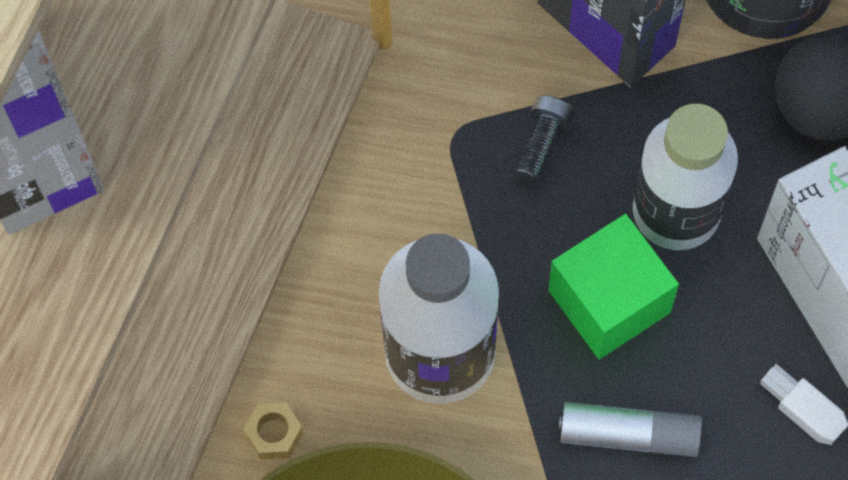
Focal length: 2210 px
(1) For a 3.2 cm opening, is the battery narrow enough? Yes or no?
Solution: Yes.
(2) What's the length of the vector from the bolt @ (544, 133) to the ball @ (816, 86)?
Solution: 14.5 cm.
